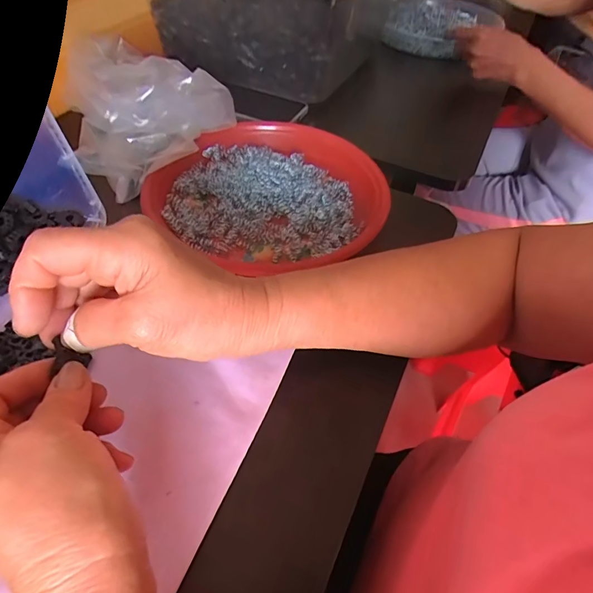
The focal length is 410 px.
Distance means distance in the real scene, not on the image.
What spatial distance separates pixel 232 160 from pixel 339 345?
286 mm

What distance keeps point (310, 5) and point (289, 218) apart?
0.286m

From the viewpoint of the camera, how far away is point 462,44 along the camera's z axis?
0.609 metres

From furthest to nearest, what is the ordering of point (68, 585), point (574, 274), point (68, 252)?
point (574, 274) → point (68, 252) → point (68, 585)

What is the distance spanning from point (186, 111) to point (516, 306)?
0.332 m

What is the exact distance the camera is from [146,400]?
286 mm

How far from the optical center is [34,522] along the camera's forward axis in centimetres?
15.7

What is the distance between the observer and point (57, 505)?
16.1cm

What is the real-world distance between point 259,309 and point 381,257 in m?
0.112

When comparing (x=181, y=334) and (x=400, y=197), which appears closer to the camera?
(x=181, y=334)

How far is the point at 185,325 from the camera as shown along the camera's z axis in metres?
0.206

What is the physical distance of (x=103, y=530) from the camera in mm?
164

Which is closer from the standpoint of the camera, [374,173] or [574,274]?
[574,274]

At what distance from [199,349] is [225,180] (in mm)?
255

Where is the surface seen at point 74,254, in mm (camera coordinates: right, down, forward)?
(-104, -19, 194)

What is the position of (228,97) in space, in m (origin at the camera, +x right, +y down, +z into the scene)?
(-0.070, -0.205, 0.426)

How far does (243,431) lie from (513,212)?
719mm

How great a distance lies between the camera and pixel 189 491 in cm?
25.2

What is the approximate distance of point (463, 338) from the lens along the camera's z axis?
0.949 feet

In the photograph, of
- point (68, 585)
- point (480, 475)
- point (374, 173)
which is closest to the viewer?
point (68, 585)

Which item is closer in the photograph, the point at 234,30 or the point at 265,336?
the point at 265,336

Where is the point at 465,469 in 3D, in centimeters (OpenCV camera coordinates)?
(9.8, 10.0, 23.9)

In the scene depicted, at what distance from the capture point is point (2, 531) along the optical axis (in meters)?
0.156
